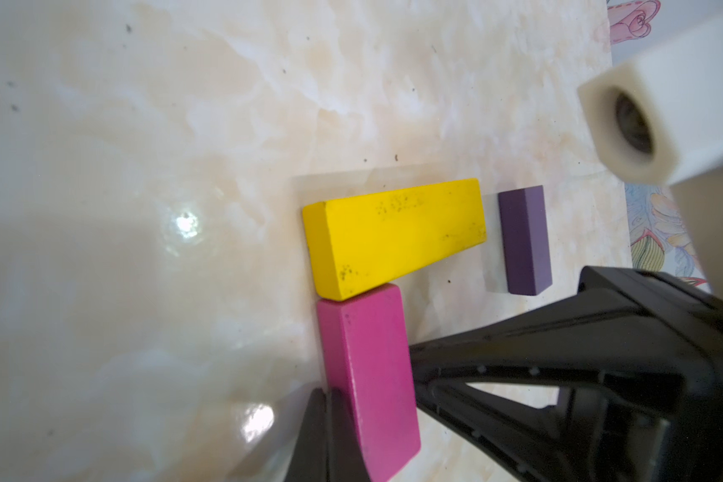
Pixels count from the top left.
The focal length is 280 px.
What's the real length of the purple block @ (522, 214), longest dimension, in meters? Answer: 0.060 m.
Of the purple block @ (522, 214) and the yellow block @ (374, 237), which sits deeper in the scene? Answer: The purple block.
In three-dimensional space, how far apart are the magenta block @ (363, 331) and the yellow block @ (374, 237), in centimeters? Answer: 2.9 cm.
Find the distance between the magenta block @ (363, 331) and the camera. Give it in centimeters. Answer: 9.0 cm.
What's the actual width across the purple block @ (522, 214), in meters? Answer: 0.027 m.
